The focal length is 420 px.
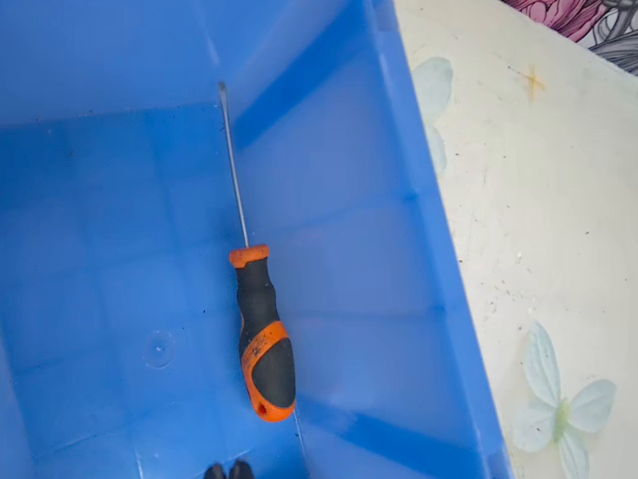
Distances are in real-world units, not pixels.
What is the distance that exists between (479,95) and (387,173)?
23.4cm

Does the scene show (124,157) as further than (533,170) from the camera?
No

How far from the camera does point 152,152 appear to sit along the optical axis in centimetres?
20.1

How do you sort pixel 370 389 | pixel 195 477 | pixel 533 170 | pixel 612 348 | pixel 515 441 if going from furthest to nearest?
pixel 612 348
pixel 533 170
pixel 515 441
pixel 195 477
pixel 370 389

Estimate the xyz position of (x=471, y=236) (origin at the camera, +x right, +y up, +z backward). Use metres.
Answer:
(0.101, 0.001, -0.322)

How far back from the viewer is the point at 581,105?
41.2cm

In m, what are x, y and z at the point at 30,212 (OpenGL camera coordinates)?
(-0.128, 0.011, -0.167)

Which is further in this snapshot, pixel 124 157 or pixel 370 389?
pixel 124 157

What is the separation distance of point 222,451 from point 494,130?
28.6 centimetres

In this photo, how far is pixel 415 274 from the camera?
0.145 m

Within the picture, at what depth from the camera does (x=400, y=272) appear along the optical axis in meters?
0.150

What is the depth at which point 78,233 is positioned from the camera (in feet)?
0.581

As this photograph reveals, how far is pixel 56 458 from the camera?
16.1 centimetres

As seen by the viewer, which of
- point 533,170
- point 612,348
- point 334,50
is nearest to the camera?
point 334,50

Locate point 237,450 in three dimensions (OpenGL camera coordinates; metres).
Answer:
(-0.042, -0.099, -0.206)

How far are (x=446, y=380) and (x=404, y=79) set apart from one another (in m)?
0.089

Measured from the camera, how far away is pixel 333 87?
0.515 ft

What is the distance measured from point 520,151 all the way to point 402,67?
0.252m

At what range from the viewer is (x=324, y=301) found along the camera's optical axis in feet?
0.611

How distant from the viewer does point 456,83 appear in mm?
334

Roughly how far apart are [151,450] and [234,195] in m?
0.125

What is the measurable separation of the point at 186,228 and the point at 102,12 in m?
0.102

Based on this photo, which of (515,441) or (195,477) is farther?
(515,441)
